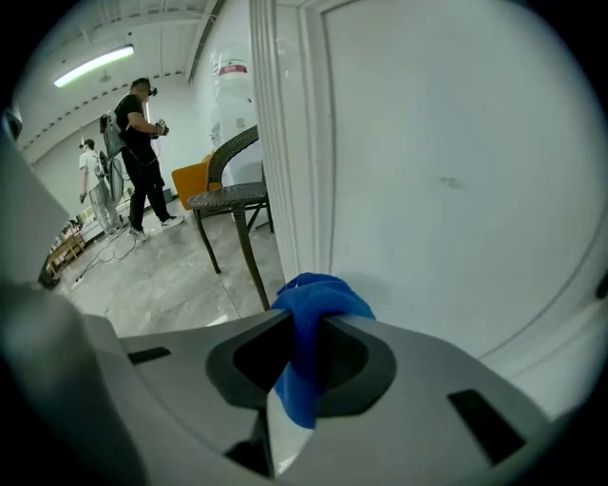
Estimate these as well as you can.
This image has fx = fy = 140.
depth of the spot at (x=275, y=285) 589 mm
Guess how far the spot at (x=353, y=222) is from the lens. 118 mm
Would the spot at (x=237, y=289) be farther from the viewpoint than the spot at (x=351, y=232)? Yes
How far is the spot at (x=196, y=226) from where the picture was taken? 1159 mm
Between the spot at (x=342, y=202) and the spot at (x=274, y=150), how much farther out is the latter? 25 mm
